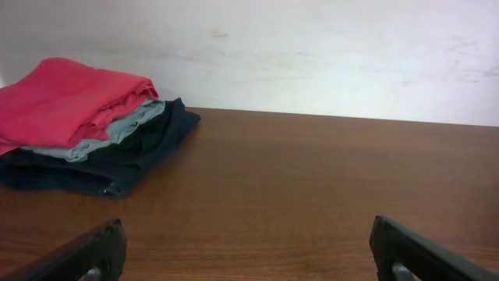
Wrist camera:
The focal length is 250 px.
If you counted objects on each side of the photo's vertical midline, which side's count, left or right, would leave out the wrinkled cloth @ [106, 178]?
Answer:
Right
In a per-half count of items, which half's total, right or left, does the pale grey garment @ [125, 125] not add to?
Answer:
Right
